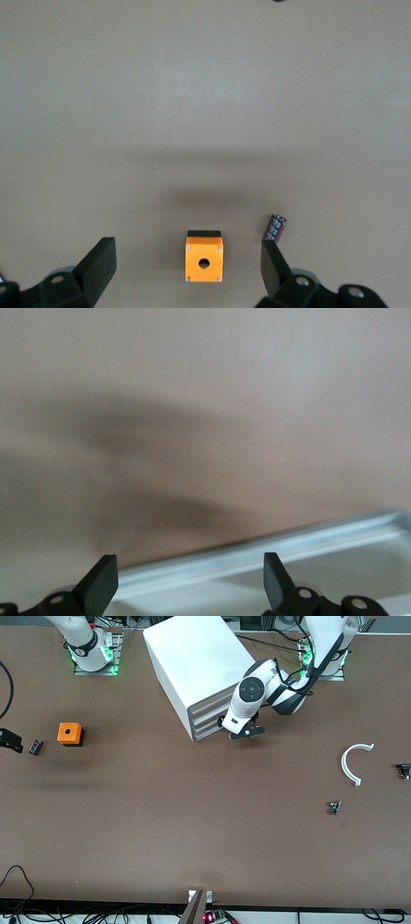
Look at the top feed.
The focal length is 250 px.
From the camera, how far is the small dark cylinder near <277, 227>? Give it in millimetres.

506mm

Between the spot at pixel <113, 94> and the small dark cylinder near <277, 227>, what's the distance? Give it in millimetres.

421mm

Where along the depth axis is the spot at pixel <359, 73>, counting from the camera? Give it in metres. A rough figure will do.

0.49m

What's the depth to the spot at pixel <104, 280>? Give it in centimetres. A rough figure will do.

13cm

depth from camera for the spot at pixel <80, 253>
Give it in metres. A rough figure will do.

0.54m

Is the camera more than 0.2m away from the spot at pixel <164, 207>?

Yes

